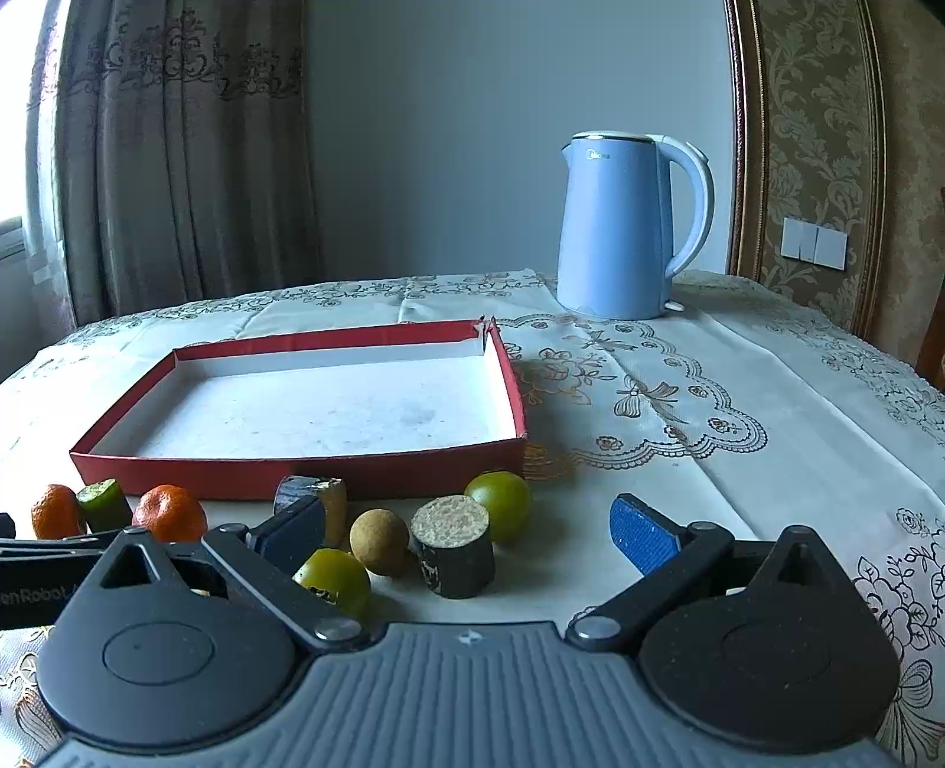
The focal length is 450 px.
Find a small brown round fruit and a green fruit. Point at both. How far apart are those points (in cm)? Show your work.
Small brown round fruit: pixel (378, 539), depth ≈ 18.3 cm
Green fruit: pixel (500, 512), depth ≈ 20.1 cm
Offset in the image plane ≈ 5.5 cm
Depth offset = 20.1 - 18.3 = 1.8 cm
Total distance = sqrt(offset in the image plane^2 + depth offset^2) = sqrt(5.5^2 + 1.8^2) = 5.8 cm
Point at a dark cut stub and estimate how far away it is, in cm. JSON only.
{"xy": [454, 554], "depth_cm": 17.0}
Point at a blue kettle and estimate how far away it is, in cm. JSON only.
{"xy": [626, 227], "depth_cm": 47.0}
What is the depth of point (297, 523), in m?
0.107
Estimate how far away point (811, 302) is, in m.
0.783
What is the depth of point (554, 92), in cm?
96.1
